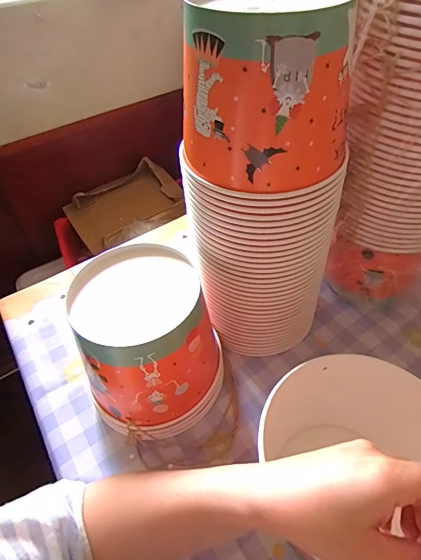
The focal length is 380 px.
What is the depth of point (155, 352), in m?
0.356
